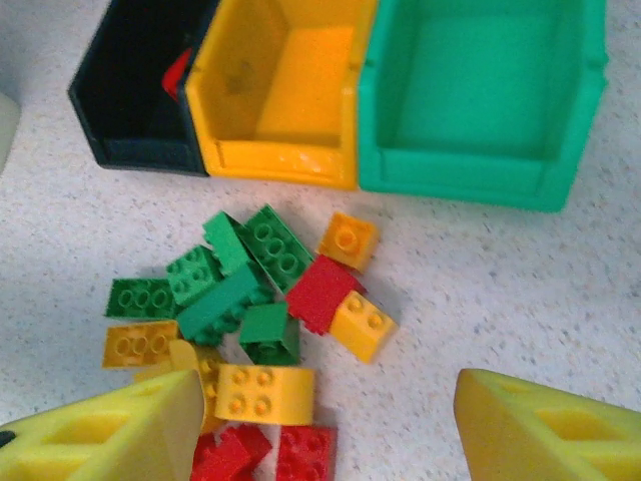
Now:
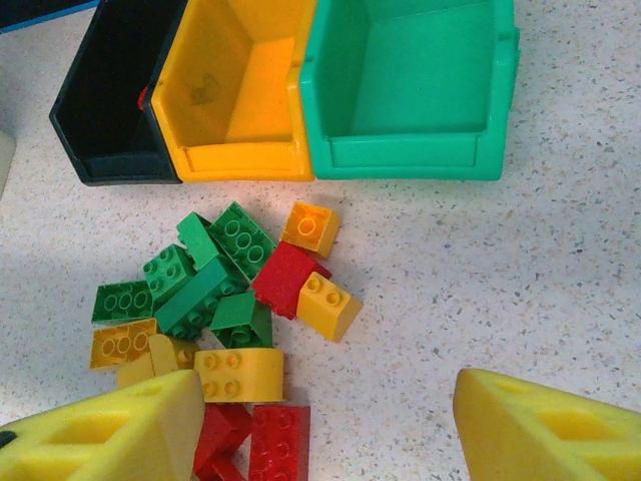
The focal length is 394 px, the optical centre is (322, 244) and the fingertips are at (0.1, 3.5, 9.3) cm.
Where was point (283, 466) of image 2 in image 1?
out of view
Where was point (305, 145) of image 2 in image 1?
[354, 154]
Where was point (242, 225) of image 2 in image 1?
[274, 230]
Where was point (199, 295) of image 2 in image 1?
[226, 302]
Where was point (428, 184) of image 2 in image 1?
[477, 206]
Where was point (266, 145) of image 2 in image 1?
[309, 149]
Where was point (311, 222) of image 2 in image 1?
[351, 235]
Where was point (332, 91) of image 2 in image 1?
[386, 98]
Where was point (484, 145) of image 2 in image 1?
[550, 177]
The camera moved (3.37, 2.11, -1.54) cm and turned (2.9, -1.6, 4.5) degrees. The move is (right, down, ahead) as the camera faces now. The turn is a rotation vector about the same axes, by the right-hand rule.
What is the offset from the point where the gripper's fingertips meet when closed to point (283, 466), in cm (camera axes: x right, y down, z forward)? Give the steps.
In image 1: out of view, so can't triangulate
Estimated depth: about 22.9 cm
Right of the camera: about -2.3 cm
Down from the camera: about 13.1 cm
Offset = (right, down, depth) - fingertips = (-2.3, 13.1, 22.9) - (0.1, 3.5, 9.3) = (-2.4, 9.6, 13.6) cm
If I closed now, would that point be between the fingertips? no
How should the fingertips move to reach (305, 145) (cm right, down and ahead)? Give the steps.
In image 1: (354, 154)
Lens distortion: small
With the camera's turn undone = (354, 154) rotated by (-2.9, 1.6, -4.5) degrees = (358, 172)
Disparity in x = 358 - 305 = 53 px
Pixels from centre = 358 - 322 = 36 px
Depth = (focal length * move right - pixels from centre * move ahead) / disparity = (394 * 3.37 - 36 * (-1.54)) / 53 = (1327.78 - (-55.44)) / 53 = 1383.22 / 53 = 26.1 cm
Right of the camera = (x - centre x) * depth / focal length = (305 - 322) * 26.1 / 394 = -1.1 cm
Down from the camera = (y - centre y) * depth / focal length = (145 - 244) * 26.1 / 394 = -6.6 cm
Offset = (right, down, depth) - fingertips = (-1.1, -6.6, 26.1) - (0.1, 3.5, 9.3) = (-1.2, -10.1, 16.8) cm
If I closed now, would that point be between the fingertips? no
